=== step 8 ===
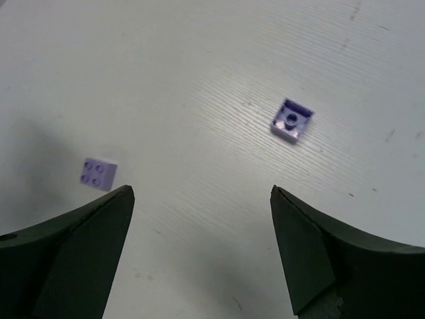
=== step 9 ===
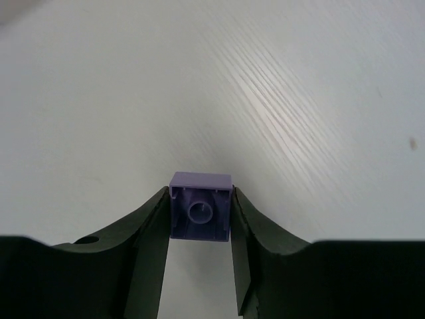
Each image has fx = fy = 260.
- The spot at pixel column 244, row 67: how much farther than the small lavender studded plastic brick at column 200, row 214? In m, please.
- 0.123 meters
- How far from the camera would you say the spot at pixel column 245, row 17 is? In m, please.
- 0.253 meters
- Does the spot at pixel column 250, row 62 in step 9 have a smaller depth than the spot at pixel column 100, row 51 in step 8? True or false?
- true
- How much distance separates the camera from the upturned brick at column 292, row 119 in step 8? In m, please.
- 0.264 meters
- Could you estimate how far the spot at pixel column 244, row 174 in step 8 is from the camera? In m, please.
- 0.279 meters
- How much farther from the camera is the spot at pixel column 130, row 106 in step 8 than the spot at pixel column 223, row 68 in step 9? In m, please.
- 0.058 meters
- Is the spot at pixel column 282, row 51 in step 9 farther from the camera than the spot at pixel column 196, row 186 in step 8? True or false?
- false
